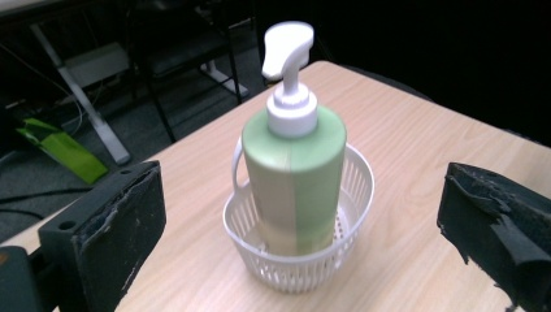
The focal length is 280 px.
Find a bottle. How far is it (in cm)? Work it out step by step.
Pixel: (291, 144)
Edge pixels: (242, 132), (344, 145)
Size in the image = sqrt((344 - 242)^2 + (145 - 132)^2) = 103 px
Physical size: about 8.0 cm
Depth = focal length * physical size / size in the image = 280 * 8.0 / 103 = 21.7 cm
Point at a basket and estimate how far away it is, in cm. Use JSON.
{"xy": [293, 274], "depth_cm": 26.5}
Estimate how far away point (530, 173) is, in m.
0.390
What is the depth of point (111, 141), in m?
1.445
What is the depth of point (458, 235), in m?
0.081
